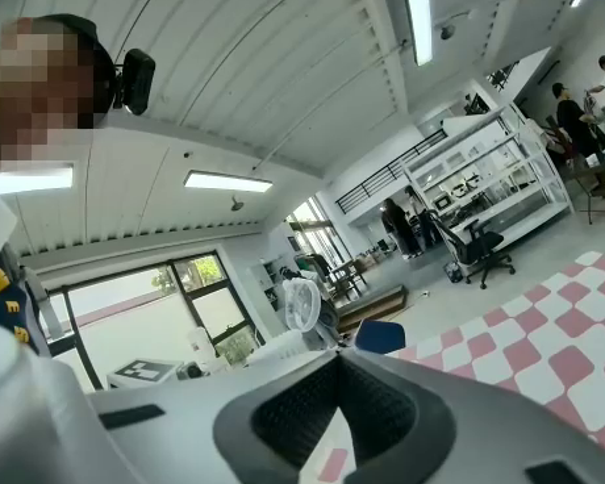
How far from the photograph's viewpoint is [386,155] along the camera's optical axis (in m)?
5.555

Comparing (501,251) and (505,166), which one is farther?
(505,166)

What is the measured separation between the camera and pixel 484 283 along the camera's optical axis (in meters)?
1.710

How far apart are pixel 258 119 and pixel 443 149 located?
2726 millimetres

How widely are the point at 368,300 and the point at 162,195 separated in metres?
3.674

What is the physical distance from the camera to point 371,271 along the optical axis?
5.064 meters

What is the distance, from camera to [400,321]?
239.0cm

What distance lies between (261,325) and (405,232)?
3.725m

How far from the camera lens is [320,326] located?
117.77 inches

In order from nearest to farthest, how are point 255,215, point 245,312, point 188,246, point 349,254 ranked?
point 188,246, point 245,312, point 255,215, point 349,254

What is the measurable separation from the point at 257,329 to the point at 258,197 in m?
2.503

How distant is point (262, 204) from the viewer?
4032 millimetres

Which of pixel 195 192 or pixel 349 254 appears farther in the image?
pixel 349 254

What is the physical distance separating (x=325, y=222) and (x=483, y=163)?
18.082 ft

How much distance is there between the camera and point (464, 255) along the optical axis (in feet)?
5.934

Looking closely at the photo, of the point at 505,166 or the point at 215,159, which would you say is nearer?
the point at 215,159

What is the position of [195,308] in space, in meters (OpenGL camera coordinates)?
(-1.816, -1.070, -3.113)

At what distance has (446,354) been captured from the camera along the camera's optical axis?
1.245ft

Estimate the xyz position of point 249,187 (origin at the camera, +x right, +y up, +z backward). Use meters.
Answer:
(-0.687, 0.694, -2.527)

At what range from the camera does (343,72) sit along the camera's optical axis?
1849 mm

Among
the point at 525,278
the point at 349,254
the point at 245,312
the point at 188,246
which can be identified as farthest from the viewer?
the point at 349,254

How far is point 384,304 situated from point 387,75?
352.2 cm

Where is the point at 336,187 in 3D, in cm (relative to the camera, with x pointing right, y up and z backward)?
(93.4, 158.2, -556.7)
